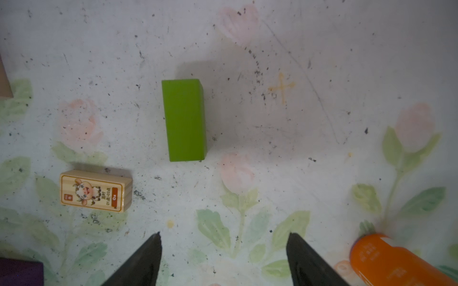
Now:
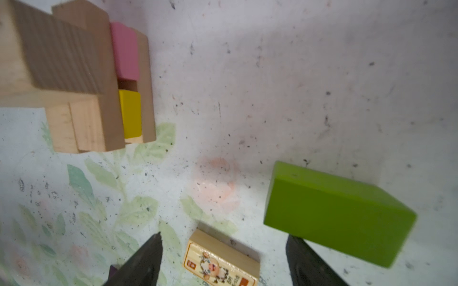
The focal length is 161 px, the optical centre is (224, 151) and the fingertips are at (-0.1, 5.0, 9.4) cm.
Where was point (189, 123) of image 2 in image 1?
[43, 75]
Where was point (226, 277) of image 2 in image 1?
[100, 194]
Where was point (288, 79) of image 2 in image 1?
[109, 29]
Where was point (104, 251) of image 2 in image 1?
out of view
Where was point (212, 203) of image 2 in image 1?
[81, 141]
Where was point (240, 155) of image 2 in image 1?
[92, 93]
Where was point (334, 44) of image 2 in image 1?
[129, 4]
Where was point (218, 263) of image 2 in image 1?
[90, 184]
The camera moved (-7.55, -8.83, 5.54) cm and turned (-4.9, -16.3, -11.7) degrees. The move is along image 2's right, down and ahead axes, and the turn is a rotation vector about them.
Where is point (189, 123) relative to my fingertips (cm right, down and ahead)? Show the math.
Match in image 1: (43, 75)
Lens distortion: small
Without the rotation = (43, 75) rotated by (4.9, 16.3, 11.7) degrees = (133, 50)
Disparity in y = 50 - 123 = -73 px
Pixels from centre = 50 - 151 = -101 px
Depth = (focal length * move down - pixels from centre * move ahead) / disparity = (161 * (-8.83) - (-101) * 5.54) / (-73) = (-1421.63 - (-559.54)) / (-73) = -862.09 / (-73) = 11.8 cm
Right of the camera ≈ -2.5 cm
Down from the camera ≈ -1.9 cm
Offset = (right, down, depth) - fingertips = (-2.5, -1.9, 11.8) - (-0.1, 5.0, 9.4) = (-2.4, -6.9, 2.4) cm
Between the fingers? no
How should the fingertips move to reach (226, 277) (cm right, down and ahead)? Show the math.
Match in image 1: (100, 194)
Lens distortion: small
Without the rotation = (100, 194) rotated by (4.9, 16.3, 11.7) degrees = (158, 157)
Disparity in y = 157 - 277 = -120 px
Pixels from centre = 157 - 151 = 6 px
Depth = (focal length * move down - pixels from centre * move ahead) / disparity = (161 * (-8.83) - 6 * 5.54) / (-120) = (-1421.63 - 33.24) / (-120) = -1454.87 / (-120) = 12.1 cm
Right of the camera ≈ 0.1 cm
Down from the camera ≈ 8.9 cm
Offset = (right, down, depth) - fingertips = (0.1, 8.9, 12.1) - (-0.1, 5.0, 9.4) = (0.2, 3.9, 2.7) cm
Between the fingers? no
